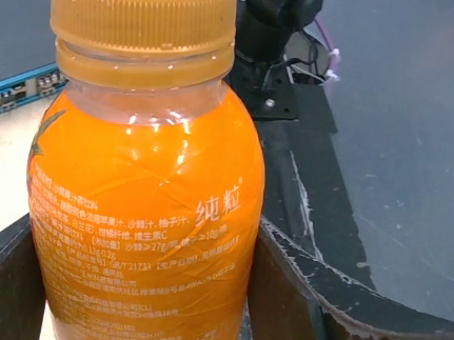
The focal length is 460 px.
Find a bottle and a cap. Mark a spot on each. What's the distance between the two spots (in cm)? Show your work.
Bottle: pixel (145, 174), depth ≈ 9.5 cm
Cap: pixel (142, 8), depth ≈ 8.4 cm
Difference in the image plane ≈ 3.1 cm
Depth difference = 9.5 − 8.4 = 1.1 cm
Straight-line distance = √(difference in the image plane² + depth difference²) = √(3.1² + 1.1²) = 3.3 cm
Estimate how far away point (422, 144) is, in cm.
51.1
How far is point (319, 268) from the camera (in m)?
0.10
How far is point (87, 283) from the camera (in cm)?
10.8
